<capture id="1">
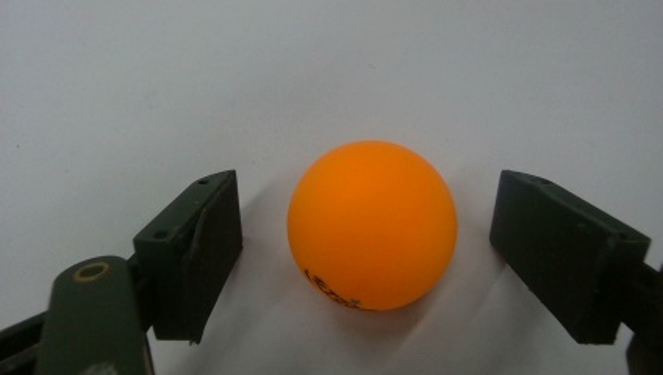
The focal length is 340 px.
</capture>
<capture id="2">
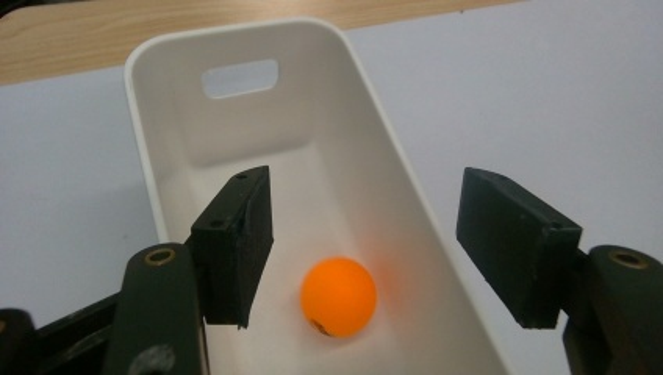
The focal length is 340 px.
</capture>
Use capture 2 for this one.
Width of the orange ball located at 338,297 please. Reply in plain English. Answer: I'd estimate 4.5 centimeters.
